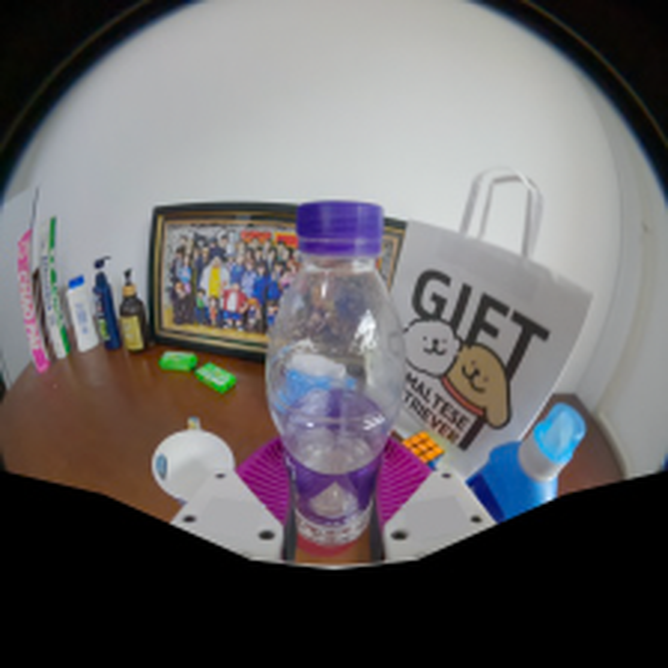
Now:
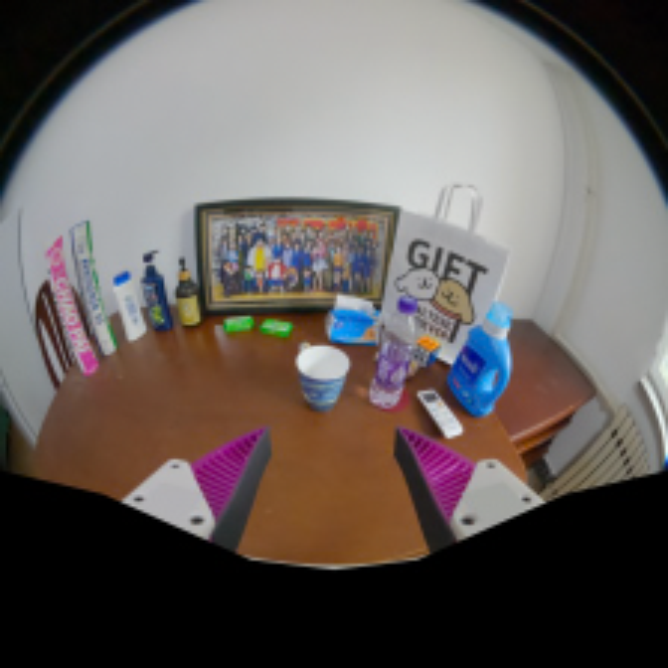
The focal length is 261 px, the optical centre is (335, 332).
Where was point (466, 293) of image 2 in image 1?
[504, 375]
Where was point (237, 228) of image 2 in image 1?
[194, 239]
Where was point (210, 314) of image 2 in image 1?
[158, 342]
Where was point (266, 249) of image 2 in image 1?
[223, 269]
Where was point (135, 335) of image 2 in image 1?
[85, 346]
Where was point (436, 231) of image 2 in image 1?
[463, 255]
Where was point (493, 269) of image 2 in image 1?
[558, 332]
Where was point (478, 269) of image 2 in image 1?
[532, 331]
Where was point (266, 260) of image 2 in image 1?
[222, 285]
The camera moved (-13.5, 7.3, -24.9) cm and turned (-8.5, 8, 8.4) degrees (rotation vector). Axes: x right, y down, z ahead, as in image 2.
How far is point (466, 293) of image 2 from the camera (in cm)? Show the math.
Same point in image 1: (504, 375)
Lens distortion: too large to triangulate
Depth ≈ 55.3 cm
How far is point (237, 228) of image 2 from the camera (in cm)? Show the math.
Same point in image 1: (194, 239)
Lens distortion: too large to triangulate
Depth ≈ 66.6 cm
